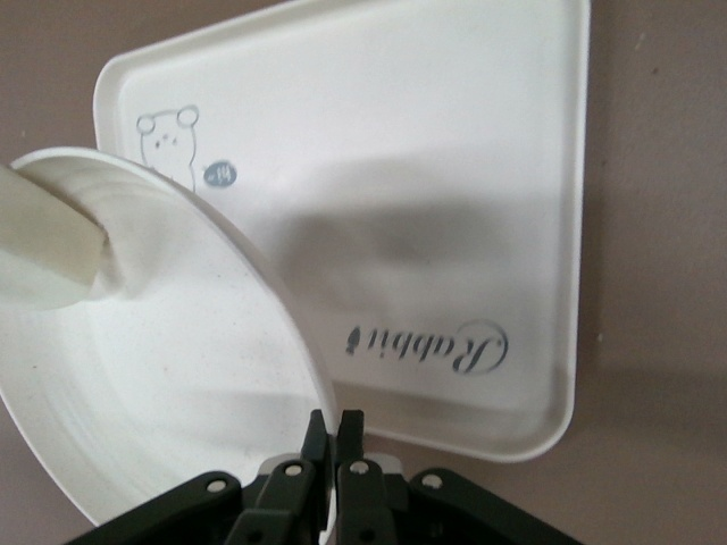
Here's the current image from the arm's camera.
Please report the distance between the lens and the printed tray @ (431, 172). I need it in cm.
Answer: ~20.8 cm.
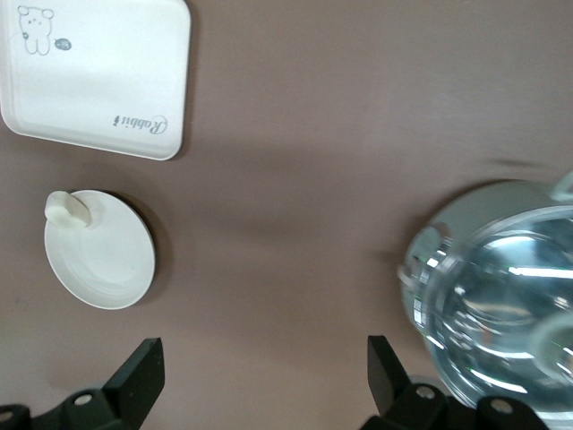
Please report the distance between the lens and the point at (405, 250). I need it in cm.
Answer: ~46.5 cm.
